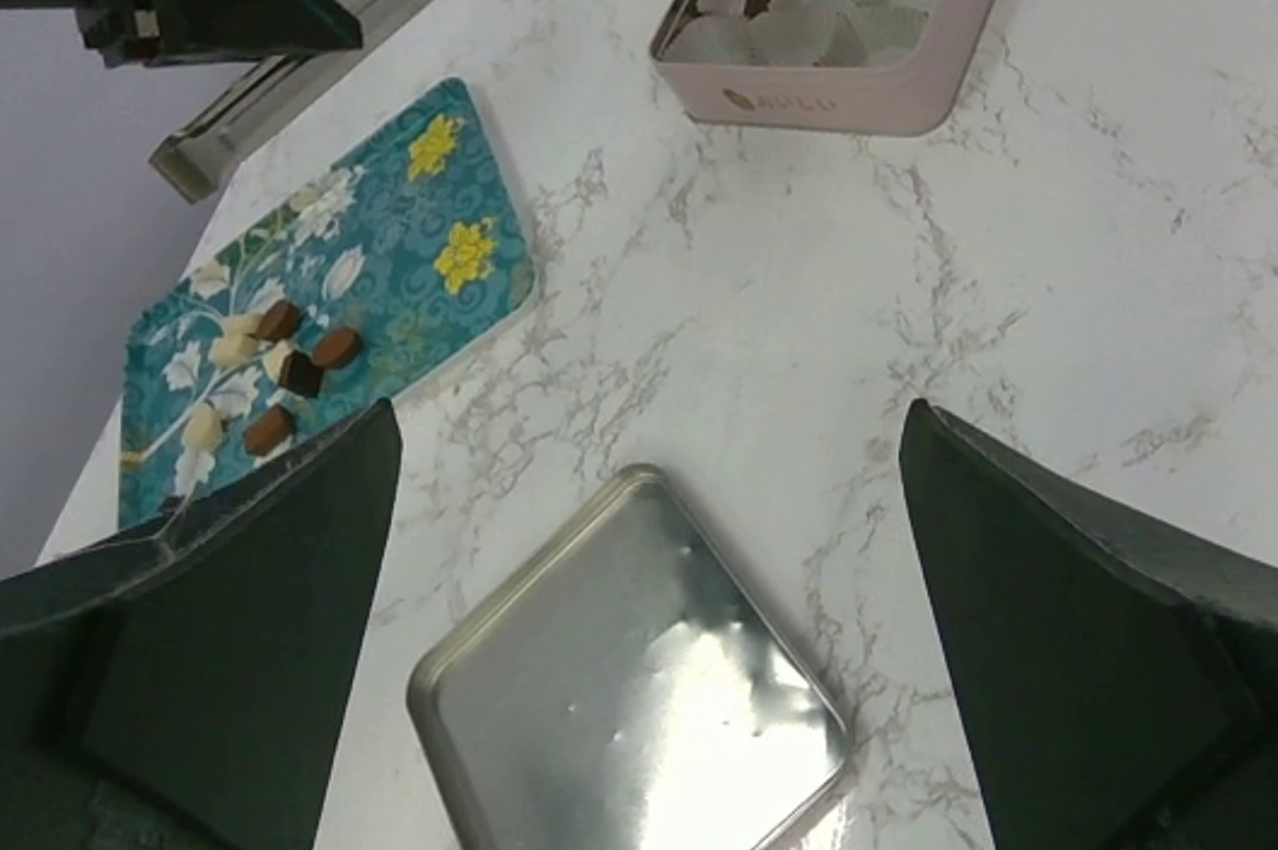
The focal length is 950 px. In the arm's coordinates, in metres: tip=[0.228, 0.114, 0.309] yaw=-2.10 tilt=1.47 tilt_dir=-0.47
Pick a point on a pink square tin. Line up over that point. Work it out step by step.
Pink square tin: pixel (817, 107)
Spot straight below the gripper: (1015, 721)
Offset right in the picture: about -0.036 m
Offset up in the picture: about 0.327 m
Picture right, in the arm's axes = (cos(yaw), sin(yaw)) = (cos(-2.10), sin(-2.10)) = (-0.505, -0.863)
Picture up, in the arm's axes = (-sin(yaw), cos(yaw)) = (0.863, -0.505)
Move = offset right * picture right + offset up * picture up = -0.036 * (-0.505, -0.863) + 0.327 * (0.863, -0.505) = (0.300, -0.134) m
New position = tip + move = (0.228, 0.114) + (0.300, -0.134) = (0.528, -0.020) m
Length of the move = sqrt(0.300^2 + (-0.134)^2) = 0.329 m
Lined up before moving (within 0.02 m)? 0.329 >= 0.02, so no
